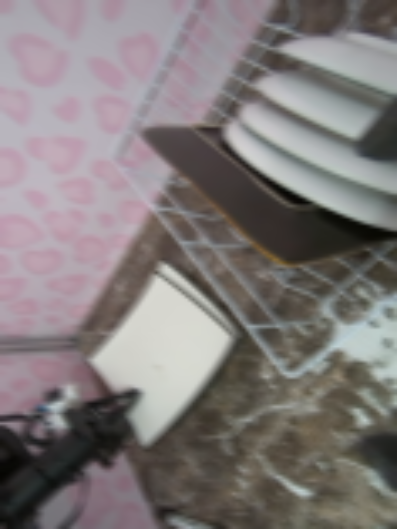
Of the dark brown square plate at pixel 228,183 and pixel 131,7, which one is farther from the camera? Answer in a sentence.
That would be pixel 131,7.

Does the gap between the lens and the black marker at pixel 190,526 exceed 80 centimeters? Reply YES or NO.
NO

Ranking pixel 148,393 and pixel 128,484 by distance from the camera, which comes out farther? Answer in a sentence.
Pixel 128,484 is deeper.

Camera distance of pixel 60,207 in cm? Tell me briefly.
Roughly 55.9 centimeters.

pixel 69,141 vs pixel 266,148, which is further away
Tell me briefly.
Pixel 69,141, by depth.

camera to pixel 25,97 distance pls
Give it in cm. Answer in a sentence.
The camera is 44.5 centimeters from pixel 25,97.

